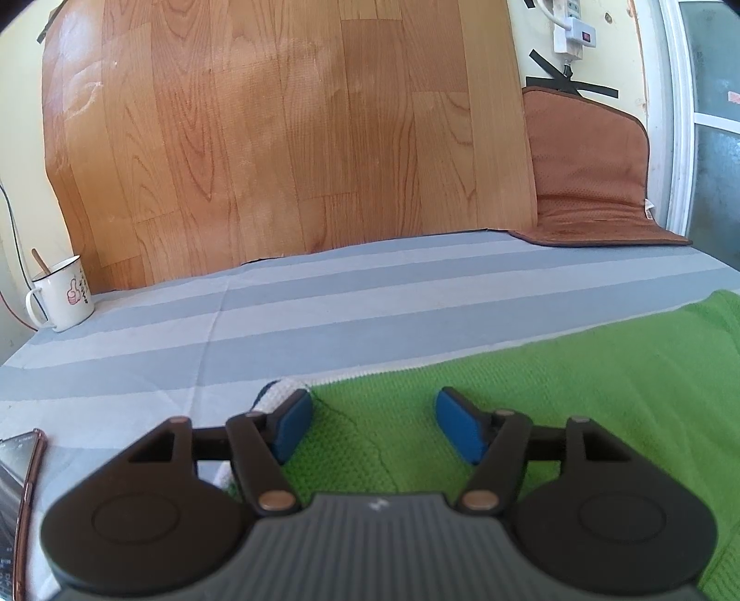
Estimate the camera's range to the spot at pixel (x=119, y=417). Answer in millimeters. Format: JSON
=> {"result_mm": 220}
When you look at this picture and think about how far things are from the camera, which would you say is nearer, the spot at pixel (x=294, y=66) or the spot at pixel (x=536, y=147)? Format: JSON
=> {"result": "spot at pixel (x=294, y=66)"}
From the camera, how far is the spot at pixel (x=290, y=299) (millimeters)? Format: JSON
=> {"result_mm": 351}
